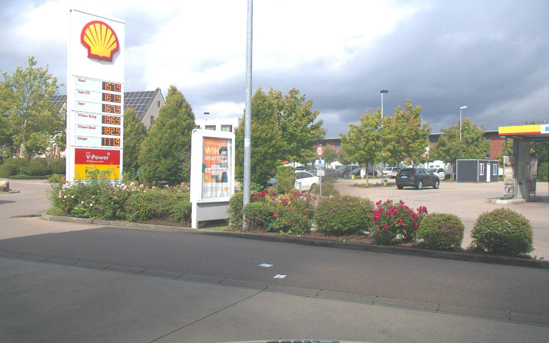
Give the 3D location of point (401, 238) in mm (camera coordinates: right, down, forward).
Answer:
(2483, 1356, 9394)

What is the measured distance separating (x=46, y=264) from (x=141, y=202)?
207 inches

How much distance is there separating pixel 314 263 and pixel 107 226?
7778mm

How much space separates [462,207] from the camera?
20617mm

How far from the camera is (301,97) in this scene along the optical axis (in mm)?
32983

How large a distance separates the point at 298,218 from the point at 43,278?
554 centimetres

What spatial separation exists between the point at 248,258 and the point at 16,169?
52663 mm

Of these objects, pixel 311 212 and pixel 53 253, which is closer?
pixel 53 253

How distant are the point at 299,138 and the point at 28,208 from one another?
16580 mm

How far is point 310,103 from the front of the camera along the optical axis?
31433mm

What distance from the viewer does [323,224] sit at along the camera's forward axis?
1054 centimetres

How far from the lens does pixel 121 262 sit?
801cm

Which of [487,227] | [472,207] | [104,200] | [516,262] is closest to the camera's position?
[516,262]

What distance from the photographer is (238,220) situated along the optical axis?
1299 cm

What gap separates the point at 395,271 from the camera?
7.25 m

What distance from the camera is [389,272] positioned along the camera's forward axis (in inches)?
278

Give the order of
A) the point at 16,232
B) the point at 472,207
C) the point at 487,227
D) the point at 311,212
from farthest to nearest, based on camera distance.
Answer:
the point at 472,207
the point at 16,232
the point at 311,212
the point at 487,227

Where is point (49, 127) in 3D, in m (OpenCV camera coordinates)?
(-29.81, -5.13, 60.00)

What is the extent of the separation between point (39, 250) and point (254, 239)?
448 centimetres

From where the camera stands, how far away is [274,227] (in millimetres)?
11653

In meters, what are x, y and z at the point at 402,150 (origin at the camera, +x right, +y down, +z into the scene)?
(11.55, -1.63, 43.06)

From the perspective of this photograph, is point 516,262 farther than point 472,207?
No

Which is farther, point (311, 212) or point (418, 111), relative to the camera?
point (418, 111)
